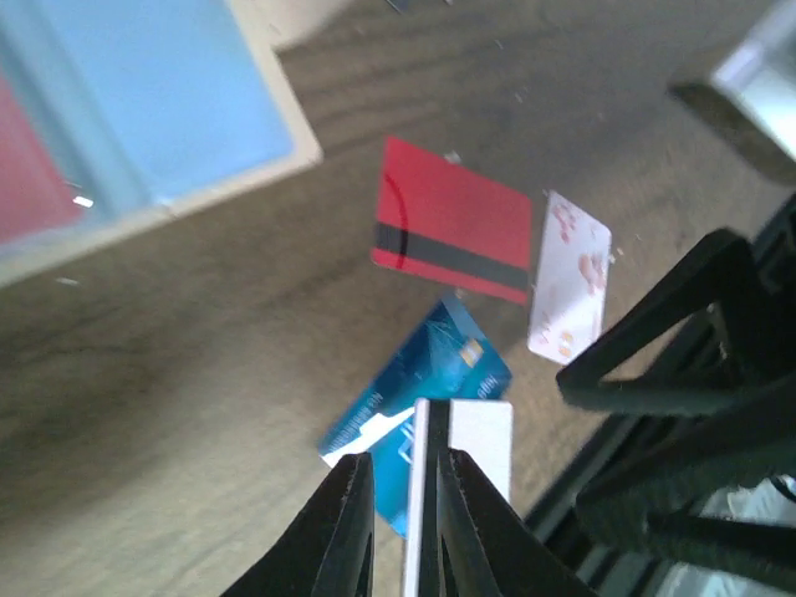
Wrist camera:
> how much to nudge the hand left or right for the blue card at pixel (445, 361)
right: 1.7 centimetres
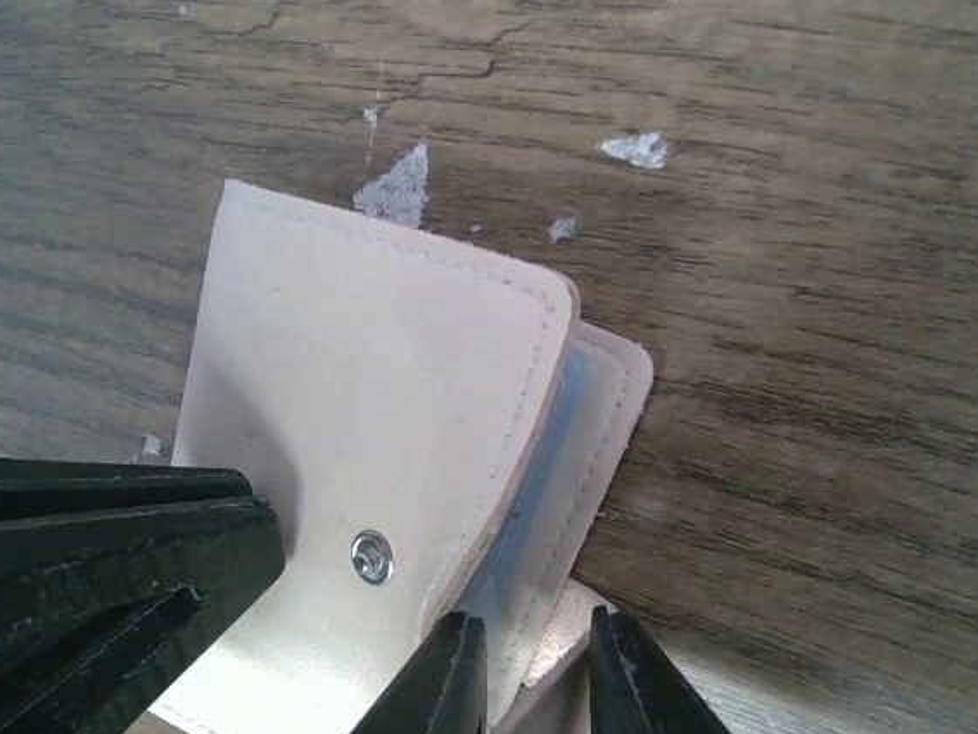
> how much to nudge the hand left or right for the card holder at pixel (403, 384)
left: 2.0 centimetres
